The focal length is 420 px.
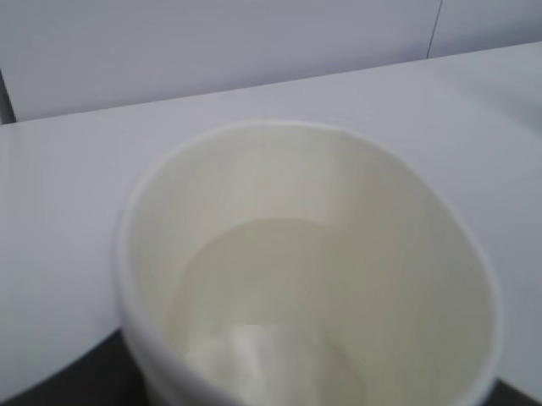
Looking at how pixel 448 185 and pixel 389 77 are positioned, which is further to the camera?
pixel 389 77

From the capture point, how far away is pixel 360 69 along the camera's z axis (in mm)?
405

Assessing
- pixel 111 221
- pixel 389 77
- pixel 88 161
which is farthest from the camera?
pixel 389 77

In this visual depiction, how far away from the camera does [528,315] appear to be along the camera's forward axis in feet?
0.546

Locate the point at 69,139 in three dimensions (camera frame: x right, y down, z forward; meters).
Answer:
(-0.122, -0.030, 0.254)

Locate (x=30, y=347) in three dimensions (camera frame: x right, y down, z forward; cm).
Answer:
(-8.1, 5.4, 14.2)

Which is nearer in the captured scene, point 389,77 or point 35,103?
point 35,103

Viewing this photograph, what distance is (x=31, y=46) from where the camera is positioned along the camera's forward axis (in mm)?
257

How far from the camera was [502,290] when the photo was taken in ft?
0.578

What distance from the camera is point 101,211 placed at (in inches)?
7.94

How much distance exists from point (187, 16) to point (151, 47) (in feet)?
0.111

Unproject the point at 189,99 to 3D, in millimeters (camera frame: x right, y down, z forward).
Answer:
(-61, -67, 312)

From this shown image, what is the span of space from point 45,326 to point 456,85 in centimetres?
35.8

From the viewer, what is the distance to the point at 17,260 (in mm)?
173

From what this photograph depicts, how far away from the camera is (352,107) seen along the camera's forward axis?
318mm

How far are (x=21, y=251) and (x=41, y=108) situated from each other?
136 millimetres

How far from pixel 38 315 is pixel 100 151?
0.116 m

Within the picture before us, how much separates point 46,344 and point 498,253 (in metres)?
0.191

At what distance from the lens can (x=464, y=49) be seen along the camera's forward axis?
474 mm

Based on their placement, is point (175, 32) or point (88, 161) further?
point (175, 32)

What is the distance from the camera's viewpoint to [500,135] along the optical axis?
0.295 m

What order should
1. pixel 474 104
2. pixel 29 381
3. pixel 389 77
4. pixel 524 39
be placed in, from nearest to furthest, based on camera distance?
1. pixel 29 381
2. pixel 474 104
3. pixel 389 77
4. pixel 524 39

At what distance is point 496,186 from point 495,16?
1.079 ft
